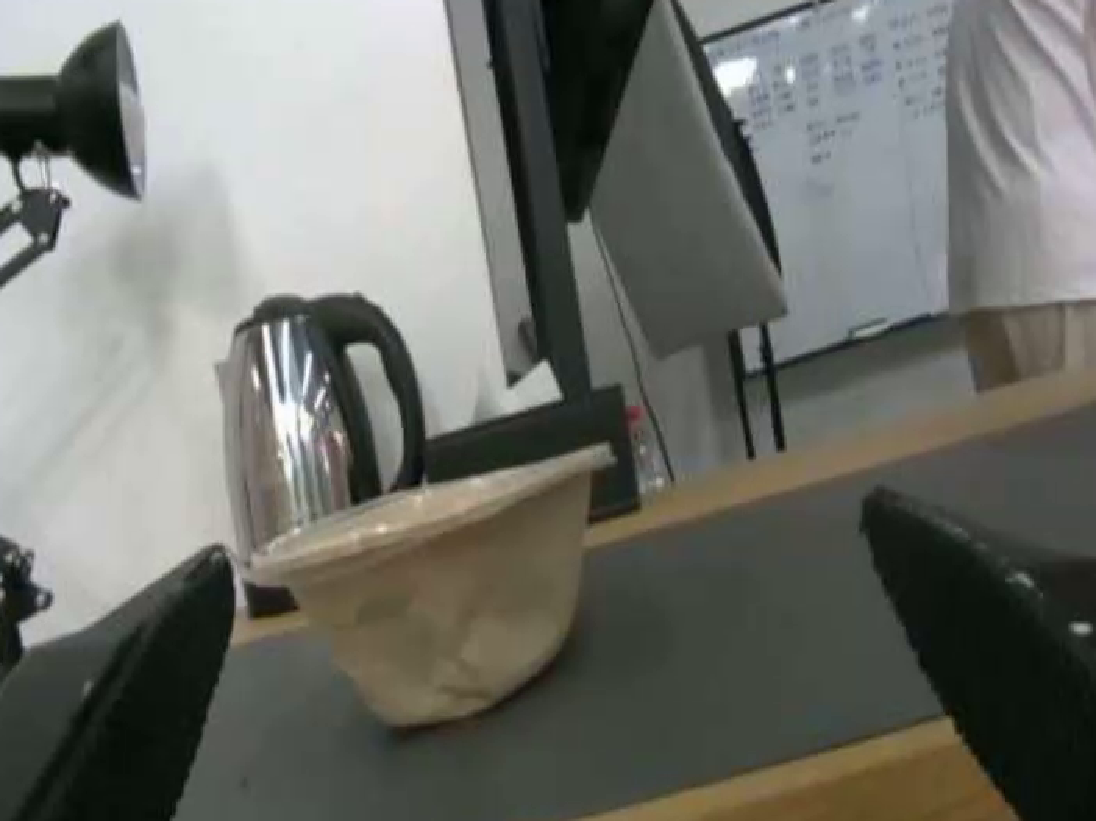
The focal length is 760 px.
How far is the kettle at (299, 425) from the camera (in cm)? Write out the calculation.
Actual size ≈ 19.9 cm
Opposite edges: (225, 432), (421, 415)
Apparent size = √((421 − 225)² + (432 − 415)²) = 197 px
Distance from the camera = focal length × actual size ÷ apparent size = 760 × 19.9 ÷ 197 = 76.8 cm
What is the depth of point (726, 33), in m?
2.617
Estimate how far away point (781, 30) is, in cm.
258.7
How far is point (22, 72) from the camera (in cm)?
87.8
